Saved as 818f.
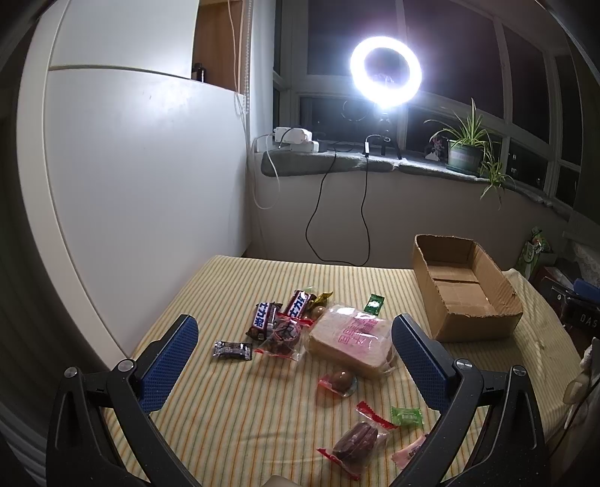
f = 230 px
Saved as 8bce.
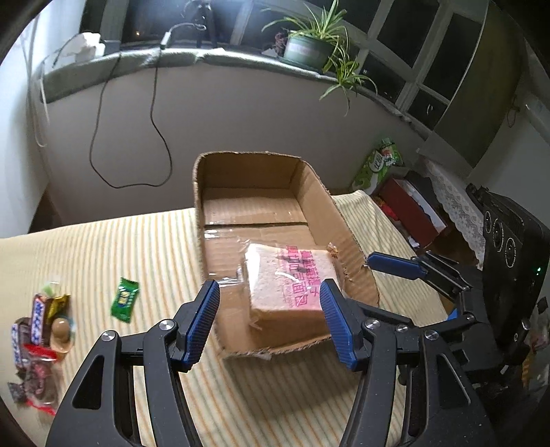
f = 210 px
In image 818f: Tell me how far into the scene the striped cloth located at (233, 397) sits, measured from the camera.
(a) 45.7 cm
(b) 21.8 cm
b
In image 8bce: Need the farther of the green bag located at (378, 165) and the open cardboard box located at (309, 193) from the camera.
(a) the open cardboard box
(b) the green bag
b
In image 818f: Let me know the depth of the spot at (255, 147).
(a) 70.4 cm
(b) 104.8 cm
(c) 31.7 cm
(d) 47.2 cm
a
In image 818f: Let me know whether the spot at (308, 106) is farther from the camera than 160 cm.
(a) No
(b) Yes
a
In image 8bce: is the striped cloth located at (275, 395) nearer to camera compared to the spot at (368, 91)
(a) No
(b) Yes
b
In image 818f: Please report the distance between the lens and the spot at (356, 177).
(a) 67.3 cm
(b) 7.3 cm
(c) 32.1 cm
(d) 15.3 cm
a
